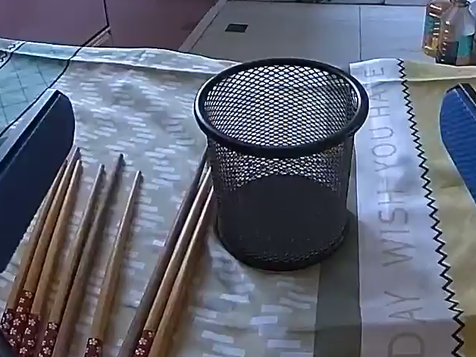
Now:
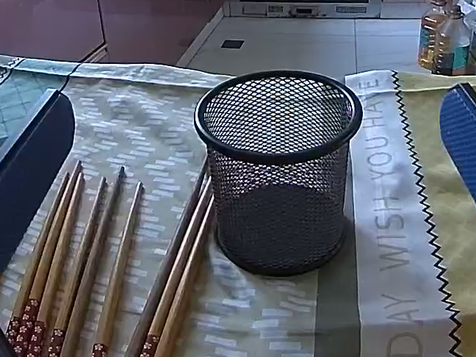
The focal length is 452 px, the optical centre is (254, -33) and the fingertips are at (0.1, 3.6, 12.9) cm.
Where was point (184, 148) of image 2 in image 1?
[185, 135]
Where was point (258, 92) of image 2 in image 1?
[261, 80]
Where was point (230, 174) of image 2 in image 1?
[230, 165]
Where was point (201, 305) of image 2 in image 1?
[199, 299]
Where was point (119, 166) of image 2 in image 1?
[118, 153]
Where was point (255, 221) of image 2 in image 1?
[256, 214]
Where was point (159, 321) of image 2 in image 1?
[156, 315]
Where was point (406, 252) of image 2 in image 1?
[410, 247]
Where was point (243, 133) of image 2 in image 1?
[243, 122]
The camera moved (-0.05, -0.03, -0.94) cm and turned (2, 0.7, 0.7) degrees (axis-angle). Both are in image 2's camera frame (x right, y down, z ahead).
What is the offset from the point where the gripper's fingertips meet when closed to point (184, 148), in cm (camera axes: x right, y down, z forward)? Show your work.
Match in image 1: (185, 135)
Lens distortion: too large to triangulate
Depth ≈ 34.5 cm
Right of the camera ≈ -5.7 cm
Down from the camera ≈ 14.8 cm
From the fingertips = (right, down, depth) − fingertips = (-5.7, 14.8, 34.5) − (0.1, 3.6, 12.9) = (-5.8, 11.2, 21.6) cm
Is that point where the fingertips would close? no
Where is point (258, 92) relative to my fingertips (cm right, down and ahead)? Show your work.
Match in image 1: (261, 80)
Lens distortion: small
Without the rotation = (261, 80) rotated by (-2, -0.7, -0.7) degrees = (257, 97)
Parallax in y = 97 − 92 = 5 px, too small to triangulate
Depth ≈ 26.1 cm
Right of the camera ≈ 0.2 cm
Down from the camera ≈ 7.4 cm
From the fingertips = (right, down, depth) − fingertips = (0.2, 7.4, 26.1) − (0.1, 3.6, 12.9) = (0.1, 3.8, 13.2) cm
Is that point where the fingertips would close? no
